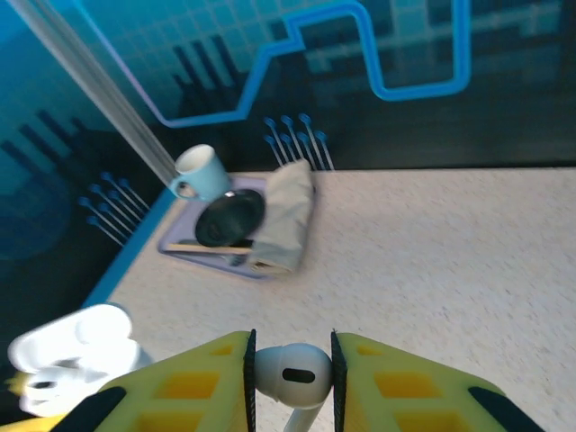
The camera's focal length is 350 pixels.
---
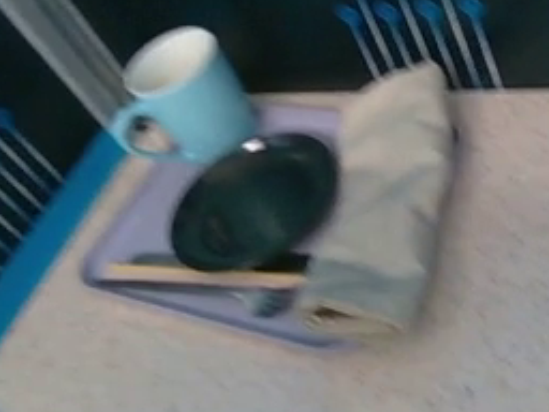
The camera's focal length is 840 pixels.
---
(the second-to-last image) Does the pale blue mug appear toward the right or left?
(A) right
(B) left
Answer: B
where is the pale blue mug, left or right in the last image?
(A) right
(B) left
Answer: B
